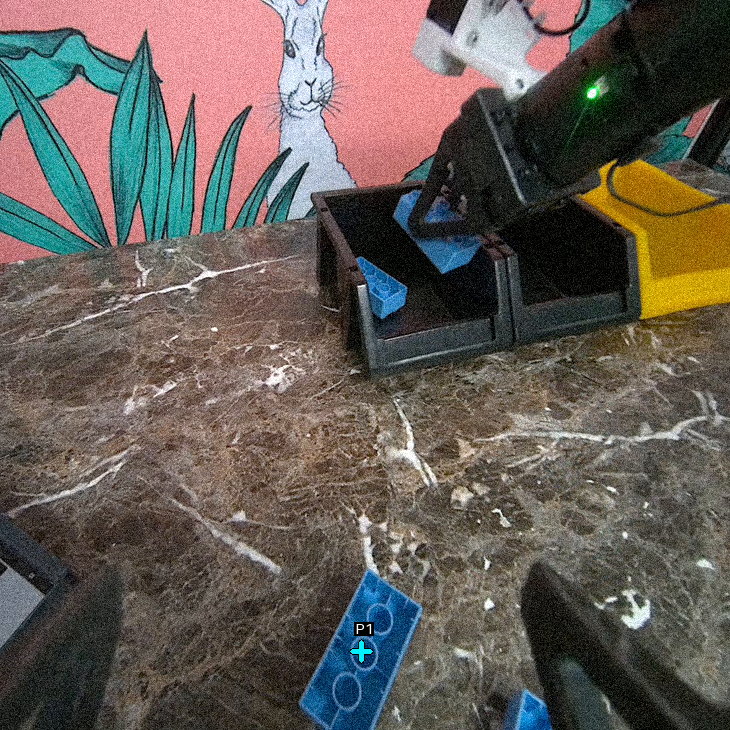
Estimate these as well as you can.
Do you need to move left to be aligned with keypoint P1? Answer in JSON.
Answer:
{"value": false}
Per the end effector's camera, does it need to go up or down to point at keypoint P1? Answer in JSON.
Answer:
{"value": "down"}
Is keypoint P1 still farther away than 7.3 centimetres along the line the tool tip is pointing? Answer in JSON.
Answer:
{"value": false}
